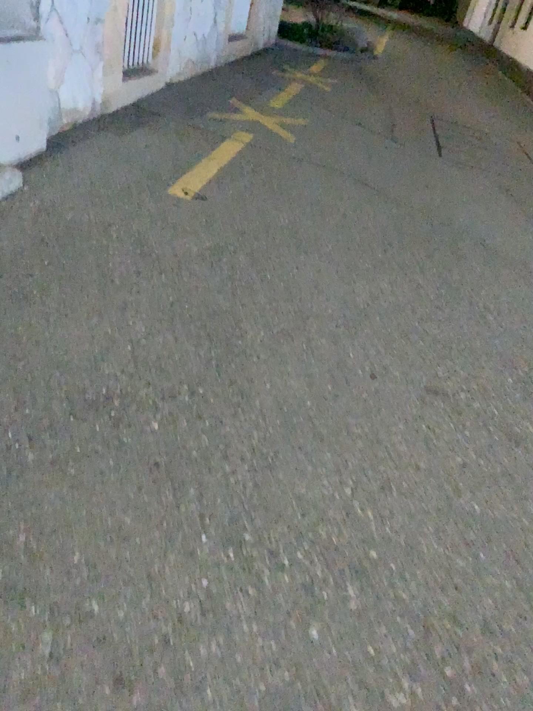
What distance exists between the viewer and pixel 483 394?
245 cm

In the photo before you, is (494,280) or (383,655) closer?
(383,655)

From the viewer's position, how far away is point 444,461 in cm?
205

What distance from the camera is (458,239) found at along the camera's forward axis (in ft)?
13.1

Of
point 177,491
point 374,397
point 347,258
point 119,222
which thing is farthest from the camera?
point 347,258

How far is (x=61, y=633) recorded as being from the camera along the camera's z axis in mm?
1268

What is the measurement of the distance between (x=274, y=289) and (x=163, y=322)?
657 millimetres

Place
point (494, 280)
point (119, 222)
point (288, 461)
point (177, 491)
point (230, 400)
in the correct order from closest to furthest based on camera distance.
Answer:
point (177, 491) → point (288, 461) → point (230, 400) → point (119, 222) → point (494, 280)

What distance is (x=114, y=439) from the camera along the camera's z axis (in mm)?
1770

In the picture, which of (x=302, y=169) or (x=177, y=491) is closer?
(x=177, y=491)

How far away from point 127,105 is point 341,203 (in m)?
2.01

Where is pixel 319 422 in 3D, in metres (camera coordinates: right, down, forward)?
(0.19, 0.26, 2.06)

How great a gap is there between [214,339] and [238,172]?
6.73ft

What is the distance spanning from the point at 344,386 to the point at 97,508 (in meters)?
1.06

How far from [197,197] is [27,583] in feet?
8.45

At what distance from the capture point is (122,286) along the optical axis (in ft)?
8.13

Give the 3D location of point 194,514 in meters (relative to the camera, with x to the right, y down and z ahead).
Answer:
(-0.19, 0.45, 1.61)

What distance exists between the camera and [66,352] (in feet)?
6.69

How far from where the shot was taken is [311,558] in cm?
158

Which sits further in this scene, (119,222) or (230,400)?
(119,222)

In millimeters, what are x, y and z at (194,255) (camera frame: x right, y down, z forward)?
(-345, -447, 2865)

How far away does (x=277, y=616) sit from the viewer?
4.65 ft

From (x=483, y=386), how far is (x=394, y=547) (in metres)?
1.08
